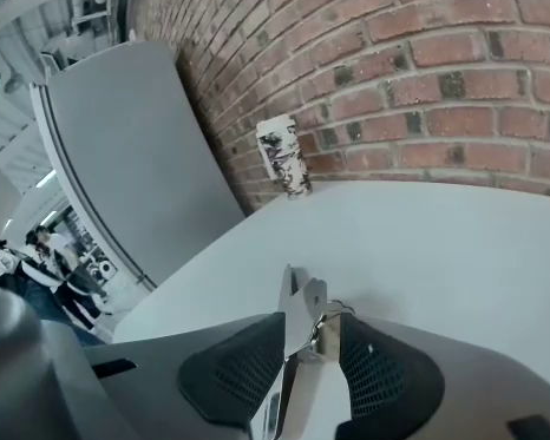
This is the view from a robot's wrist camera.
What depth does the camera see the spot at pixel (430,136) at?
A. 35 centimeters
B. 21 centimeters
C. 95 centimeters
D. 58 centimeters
B
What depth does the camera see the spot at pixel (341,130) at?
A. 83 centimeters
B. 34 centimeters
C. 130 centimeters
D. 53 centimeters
B
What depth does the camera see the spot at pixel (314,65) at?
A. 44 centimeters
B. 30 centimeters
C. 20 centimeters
B
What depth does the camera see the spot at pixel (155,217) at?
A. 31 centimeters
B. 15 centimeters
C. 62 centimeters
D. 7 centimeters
C
